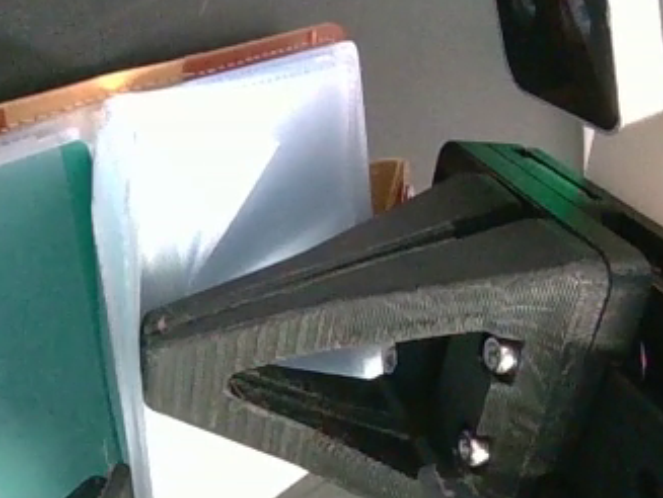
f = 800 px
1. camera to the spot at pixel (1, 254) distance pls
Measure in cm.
It's about 11.7 centimeters away.
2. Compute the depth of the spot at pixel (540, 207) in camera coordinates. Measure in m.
It's about 0.158 meters away.
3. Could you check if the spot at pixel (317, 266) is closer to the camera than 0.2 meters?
Yes.
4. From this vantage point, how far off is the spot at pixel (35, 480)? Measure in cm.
12.5 centimeters.
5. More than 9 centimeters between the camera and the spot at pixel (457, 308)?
Yes.
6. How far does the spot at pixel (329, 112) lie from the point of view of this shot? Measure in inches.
Depth: 6.9 inches.
